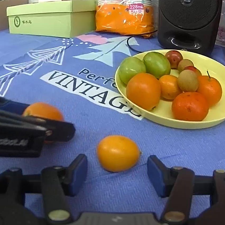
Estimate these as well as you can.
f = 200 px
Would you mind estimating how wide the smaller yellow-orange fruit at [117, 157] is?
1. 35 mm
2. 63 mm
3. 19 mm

1.

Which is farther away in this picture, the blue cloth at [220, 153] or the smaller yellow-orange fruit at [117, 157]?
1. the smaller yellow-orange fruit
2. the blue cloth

2.

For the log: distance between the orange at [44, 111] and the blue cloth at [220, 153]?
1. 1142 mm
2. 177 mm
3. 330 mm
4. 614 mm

2.

